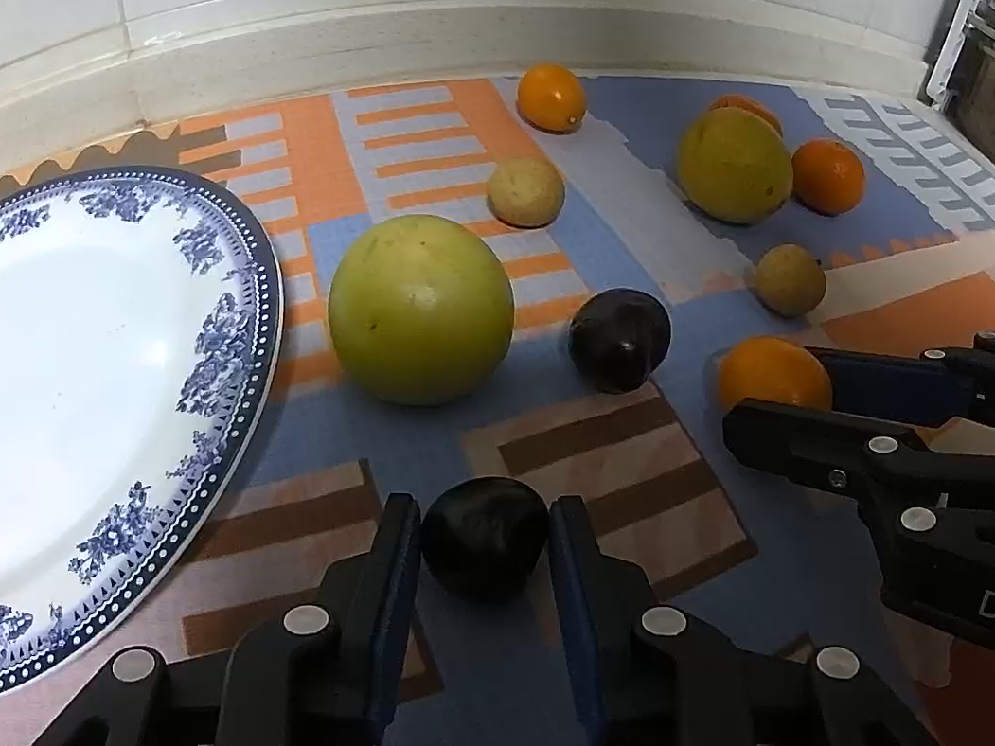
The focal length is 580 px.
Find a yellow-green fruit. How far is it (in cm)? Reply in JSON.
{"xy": [733, 164], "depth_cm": 20.3}
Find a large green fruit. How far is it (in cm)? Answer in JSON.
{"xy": [420, 309], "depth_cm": 13.5}
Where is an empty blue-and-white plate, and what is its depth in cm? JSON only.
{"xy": [18, 403], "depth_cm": 14.3}
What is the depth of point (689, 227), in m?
0.226
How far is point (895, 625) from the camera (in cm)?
12.0
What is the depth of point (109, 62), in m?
0.232
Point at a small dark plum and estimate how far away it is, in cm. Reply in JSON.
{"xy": [484, 548], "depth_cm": 11.5}
